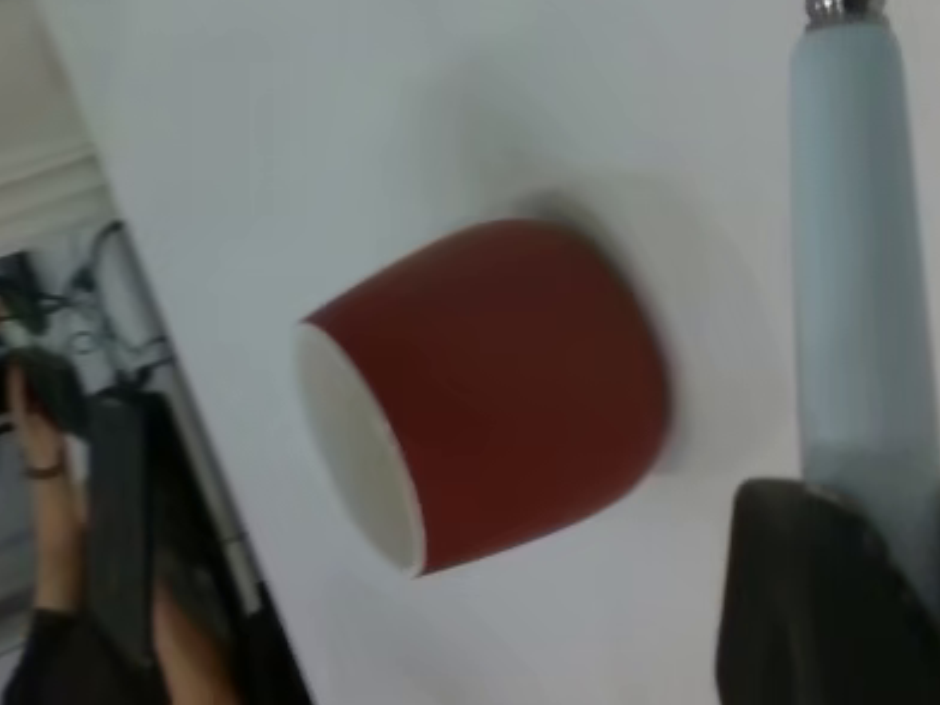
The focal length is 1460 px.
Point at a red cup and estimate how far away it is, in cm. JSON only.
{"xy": [483, 382], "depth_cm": 38.9}
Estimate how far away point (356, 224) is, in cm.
58.9
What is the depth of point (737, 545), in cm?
12.3
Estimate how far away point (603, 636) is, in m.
0.521
